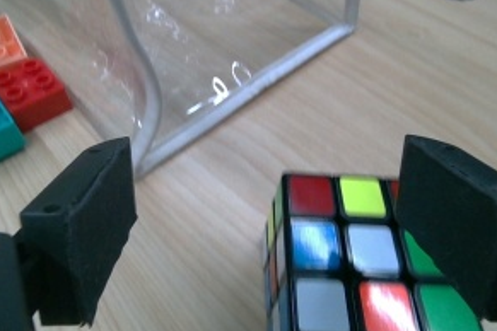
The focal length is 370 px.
The width across the red block at (29, 87) works out to 29mm.
The depth of the red block at (29, 87) is 207mm.
